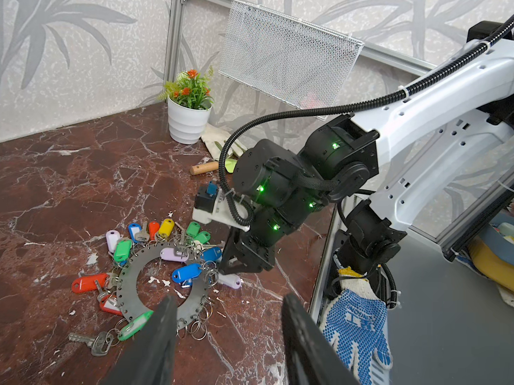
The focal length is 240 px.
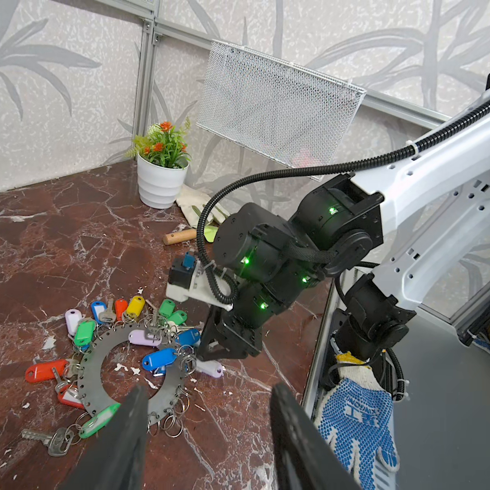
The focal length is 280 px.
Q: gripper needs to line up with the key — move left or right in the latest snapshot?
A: Left.
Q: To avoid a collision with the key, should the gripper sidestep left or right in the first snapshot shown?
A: Right.
